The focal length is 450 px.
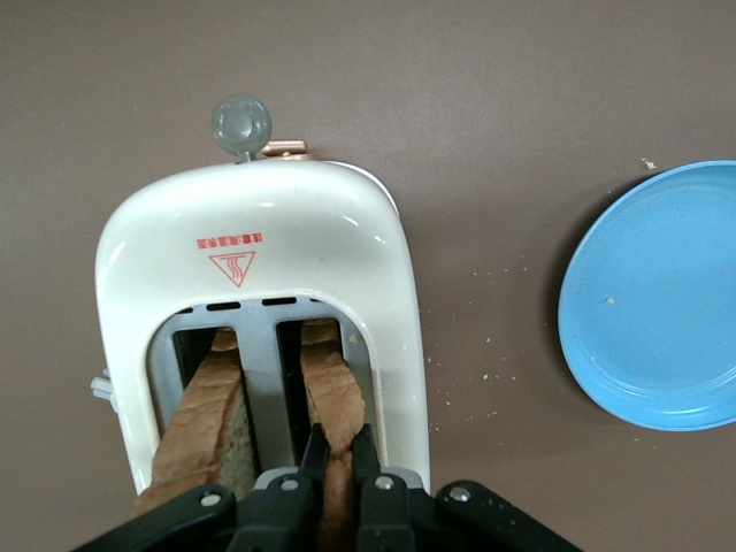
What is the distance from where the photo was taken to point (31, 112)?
11.90 inches

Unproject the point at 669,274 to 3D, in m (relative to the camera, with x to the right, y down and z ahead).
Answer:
(0.218, -0.005, 0.323)

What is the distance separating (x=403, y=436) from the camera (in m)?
0.182

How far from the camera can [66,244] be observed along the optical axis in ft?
1.058

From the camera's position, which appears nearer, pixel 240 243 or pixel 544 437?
pixel 240 243

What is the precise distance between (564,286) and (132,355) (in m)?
0.265

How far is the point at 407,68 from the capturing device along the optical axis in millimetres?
299

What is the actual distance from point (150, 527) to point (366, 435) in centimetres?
7.0

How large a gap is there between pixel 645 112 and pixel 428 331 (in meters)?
0.217

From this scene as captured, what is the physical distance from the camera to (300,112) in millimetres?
304

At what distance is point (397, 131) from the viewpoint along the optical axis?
0.308m

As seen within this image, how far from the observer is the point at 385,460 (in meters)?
0.182

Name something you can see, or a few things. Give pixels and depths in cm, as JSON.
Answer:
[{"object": "slice", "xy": [330, 375], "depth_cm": 16.6}]

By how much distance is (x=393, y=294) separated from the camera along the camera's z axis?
17.3cm

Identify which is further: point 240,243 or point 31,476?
point 31,476

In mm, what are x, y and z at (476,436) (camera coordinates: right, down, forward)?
(85, 126, 361)

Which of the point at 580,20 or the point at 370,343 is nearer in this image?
the point at 370,343

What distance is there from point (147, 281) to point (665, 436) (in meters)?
0.401
